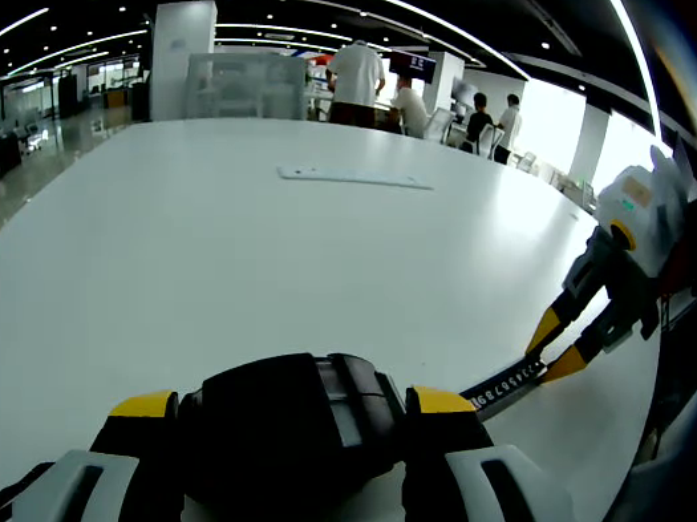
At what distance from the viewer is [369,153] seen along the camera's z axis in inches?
26.30

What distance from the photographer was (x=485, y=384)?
18.0cm

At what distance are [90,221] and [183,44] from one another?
16.661 ft

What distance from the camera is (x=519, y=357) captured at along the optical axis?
21.0 centimetres

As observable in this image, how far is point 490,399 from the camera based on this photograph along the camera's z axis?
167 millimetres

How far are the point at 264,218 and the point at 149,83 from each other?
504.4cm

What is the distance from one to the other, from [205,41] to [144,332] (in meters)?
5.299

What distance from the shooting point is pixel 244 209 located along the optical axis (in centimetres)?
30.9

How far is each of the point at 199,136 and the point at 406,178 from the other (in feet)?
1.621

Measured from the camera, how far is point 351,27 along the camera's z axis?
4678 mm

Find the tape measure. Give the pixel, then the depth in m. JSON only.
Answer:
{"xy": [294, 464], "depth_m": 0.059}

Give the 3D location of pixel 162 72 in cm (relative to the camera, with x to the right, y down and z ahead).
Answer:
(-288.9, -313.0, 308.1)

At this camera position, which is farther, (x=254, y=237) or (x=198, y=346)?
(x=254, y=237)

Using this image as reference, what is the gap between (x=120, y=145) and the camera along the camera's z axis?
0.456 m

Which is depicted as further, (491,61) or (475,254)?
(491,61)

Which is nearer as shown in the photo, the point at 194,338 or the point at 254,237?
the point at 194,338

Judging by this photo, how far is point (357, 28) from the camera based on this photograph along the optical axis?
15.504ft

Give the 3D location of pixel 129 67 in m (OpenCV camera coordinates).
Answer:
(-4.062, -3.850, 3.229)
